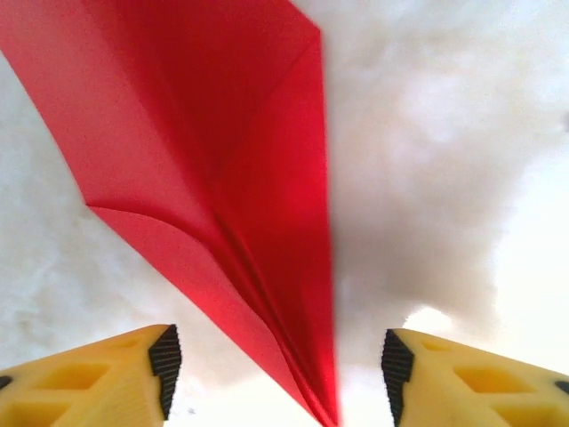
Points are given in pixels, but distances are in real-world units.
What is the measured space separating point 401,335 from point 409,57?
72mm

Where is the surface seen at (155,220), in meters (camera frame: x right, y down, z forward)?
(-0.048, 0.001, 0.136)

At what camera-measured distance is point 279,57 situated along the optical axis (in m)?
0.101

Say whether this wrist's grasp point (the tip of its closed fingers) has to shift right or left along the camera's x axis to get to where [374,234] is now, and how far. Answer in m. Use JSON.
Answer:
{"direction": "right", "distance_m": 0.029}

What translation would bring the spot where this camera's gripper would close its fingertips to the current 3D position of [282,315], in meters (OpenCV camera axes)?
(0.000, 0.001, 0.031)

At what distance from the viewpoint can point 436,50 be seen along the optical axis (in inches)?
3.53

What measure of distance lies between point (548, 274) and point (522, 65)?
5.5cm

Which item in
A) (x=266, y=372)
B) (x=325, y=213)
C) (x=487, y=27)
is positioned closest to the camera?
(x=487, y=27)

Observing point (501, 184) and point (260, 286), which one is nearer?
point (501, 184)

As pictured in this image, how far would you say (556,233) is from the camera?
91mm

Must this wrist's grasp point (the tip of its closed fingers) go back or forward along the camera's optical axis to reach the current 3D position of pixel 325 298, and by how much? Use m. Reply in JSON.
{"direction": "forward", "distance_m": 0.025}

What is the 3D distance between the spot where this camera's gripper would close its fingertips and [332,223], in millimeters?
41

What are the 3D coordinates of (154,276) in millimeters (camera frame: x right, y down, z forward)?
(-52, 25, 147)

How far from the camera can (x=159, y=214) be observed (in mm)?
135

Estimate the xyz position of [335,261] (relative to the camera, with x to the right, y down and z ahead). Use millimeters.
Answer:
(19, 15, 115)

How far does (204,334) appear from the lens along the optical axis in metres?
0.146

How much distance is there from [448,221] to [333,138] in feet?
0.135

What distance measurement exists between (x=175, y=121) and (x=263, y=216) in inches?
1.75

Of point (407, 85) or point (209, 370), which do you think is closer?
point (407, 85)

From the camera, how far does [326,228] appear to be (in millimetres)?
112

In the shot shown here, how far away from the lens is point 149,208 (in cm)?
13.6

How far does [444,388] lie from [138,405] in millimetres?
59

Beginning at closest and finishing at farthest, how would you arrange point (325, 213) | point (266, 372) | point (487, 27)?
point (487, 27) < point (325, 213) < point (266, 372)

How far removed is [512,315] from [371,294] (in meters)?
0.040

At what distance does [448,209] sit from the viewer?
9.9 centimetres

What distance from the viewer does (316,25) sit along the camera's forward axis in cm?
9.8

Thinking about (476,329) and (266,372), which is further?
(266,372)
